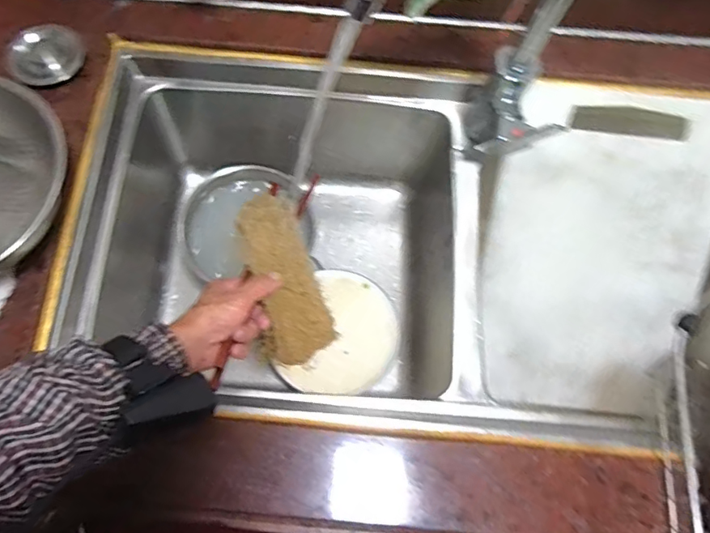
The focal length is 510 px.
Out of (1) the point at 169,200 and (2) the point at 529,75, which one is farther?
(1) the point at 169,200

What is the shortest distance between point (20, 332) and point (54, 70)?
0.312 m

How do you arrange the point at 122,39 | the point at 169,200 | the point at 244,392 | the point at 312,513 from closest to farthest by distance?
the point at 312,513, the point at 244,392, the point at 122,39, the point at 169,200

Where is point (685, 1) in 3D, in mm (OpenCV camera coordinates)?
(384, -310, 646)

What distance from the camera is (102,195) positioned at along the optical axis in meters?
0.573

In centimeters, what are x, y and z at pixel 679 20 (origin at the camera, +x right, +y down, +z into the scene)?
(39.0, -29.7, 66.6)

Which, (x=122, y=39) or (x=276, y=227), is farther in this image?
(x=122, y=39)

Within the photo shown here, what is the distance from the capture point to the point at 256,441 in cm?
46.9

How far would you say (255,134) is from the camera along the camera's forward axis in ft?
2.647

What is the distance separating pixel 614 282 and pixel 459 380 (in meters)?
0.288

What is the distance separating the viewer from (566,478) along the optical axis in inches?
19.35

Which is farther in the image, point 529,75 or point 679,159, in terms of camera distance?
point 679,159

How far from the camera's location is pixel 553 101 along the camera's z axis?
0.636 m

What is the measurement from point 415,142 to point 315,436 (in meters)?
0.447

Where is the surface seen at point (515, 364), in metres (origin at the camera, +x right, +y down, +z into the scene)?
(0.215, 0.134, 0.715)

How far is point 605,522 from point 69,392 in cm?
47.0

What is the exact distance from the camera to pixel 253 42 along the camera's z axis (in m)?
0.639

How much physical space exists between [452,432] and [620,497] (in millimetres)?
158

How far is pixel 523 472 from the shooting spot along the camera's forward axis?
489 millimetres

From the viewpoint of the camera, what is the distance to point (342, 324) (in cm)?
71.2

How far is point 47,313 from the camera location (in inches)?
19.77

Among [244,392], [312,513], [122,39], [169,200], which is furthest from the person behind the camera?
[169,200]

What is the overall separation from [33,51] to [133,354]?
43.2 cm
